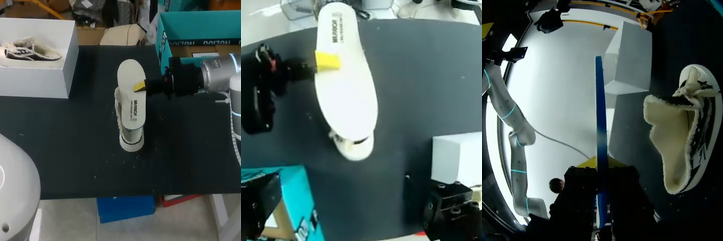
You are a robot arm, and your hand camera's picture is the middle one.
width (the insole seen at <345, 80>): 8.1 cm
